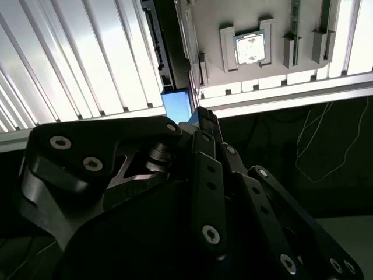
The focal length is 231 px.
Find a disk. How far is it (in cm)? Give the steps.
Location: (175, 107)
Opposite edges: (165, 107), (190, 104)
Size in the image = sqrt((190 - 165)^2 + (107 - 104)^2) = 25 px
Real size: about 2.0 cm
Distance from the camera = focal length * real size / size in the image = 231 * 2.0 / 25 = 18.5 cm
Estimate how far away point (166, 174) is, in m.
0.113
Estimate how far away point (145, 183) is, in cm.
10.3
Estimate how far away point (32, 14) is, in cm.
29.2
